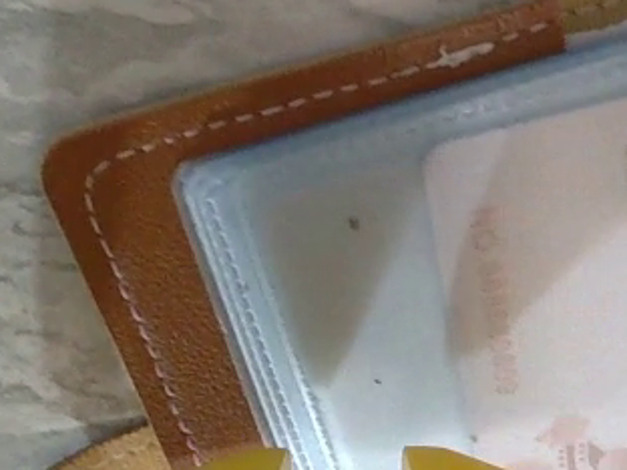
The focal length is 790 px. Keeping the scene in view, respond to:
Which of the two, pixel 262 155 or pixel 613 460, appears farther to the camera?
pixel 613 460

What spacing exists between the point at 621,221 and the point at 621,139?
10mm

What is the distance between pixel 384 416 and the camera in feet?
0.331

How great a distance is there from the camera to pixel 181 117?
84 millimetres

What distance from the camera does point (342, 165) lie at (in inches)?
3.36

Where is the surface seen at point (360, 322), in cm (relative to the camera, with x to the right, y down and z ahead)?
(0.6, 1.0, 9.4)

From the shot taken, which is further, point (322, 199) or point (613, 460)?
point (613, 460)

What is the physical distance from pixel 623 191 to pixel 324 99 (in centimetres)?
3.6

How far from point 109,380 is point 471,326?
0.046m

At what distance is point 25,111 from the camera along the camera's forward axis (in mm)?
83

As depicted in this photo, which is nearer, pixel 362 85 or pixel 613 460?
pixel 362 85

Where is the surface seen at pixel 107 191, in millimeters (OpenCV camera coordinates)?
(-23, -5, 87)

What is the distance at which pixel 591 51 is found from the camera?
0.276 feet

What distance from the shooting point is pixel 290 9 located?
0.270ft

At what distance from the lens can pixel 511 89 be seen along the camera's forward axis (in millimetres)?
83

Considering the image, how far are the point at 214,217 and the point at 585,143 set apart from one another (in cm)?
4.2

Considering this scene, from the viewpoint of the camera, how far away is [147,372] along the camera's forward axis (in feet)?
0.323

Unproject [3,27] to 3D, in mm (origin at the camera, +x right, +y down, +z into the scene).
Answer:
(-31, -21, 79)

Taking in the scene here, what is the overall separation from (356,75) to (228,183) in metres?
0.018

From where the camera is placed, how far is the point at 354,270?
0.091 metres
